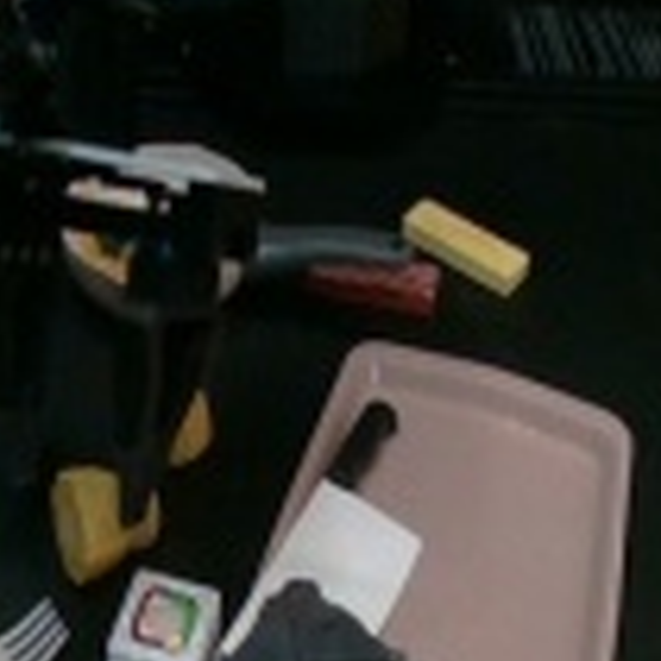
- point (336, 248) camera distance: 58.9 cm
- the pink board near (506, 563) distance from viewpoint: 47.4 cm
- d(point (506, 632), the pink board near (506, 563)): 3.4 cm
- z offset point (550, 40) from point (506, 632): 38.7 cm
